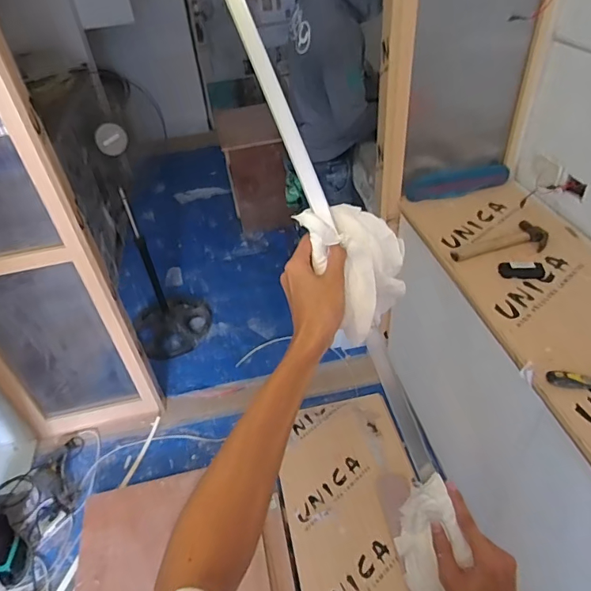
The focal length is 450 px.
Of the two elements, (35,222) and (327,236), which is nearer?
(327,236)

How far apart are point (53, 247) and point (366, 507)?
138.6 centimetres

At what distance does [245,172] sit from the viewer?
8.613 ft

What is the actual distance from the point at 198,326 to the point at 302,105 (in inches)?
48.33

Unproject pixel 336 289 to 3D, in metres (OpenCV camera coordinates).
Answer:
(0.043, -0.007, 0.482)

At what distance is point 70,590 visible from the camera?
60.05 inches

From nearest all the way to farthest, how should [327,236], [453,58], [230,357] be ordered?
[327,236], [453,58], [230,357]

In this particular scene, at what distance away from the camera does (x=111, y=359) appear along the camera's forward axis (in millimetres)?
1819

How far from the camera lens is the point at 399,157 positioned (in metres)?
1.434

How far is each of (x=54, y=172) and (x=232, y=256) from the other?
162.8 centimetres

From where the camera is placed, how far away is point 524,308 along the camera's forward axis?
1136 mm

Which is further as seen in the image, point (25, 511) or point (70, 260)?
point (25, 511)

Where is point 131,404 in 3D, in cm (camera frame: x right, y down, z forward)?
(-74.0, 48.9, 202.8)

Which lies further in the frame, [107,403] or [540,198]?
[107,403]

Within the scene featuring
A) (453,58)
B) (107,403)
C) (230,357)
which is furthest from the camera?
(230,357)

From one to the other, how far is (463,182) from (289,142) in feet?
3.996

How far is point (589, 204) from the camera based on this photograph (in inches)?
50.89

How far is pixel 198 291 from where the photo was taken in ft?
8.616

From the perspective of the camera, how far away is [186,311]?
247.9 centimetres

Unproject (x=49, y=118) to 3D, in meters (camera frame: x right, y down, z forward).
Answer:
(-1.328, -0.955, 2.385)

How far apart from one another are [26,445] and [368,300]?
205.6 cm

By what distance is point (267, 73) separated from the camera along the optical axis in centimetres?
50.2

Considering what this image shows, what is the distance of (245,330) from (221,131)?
1.147 metres
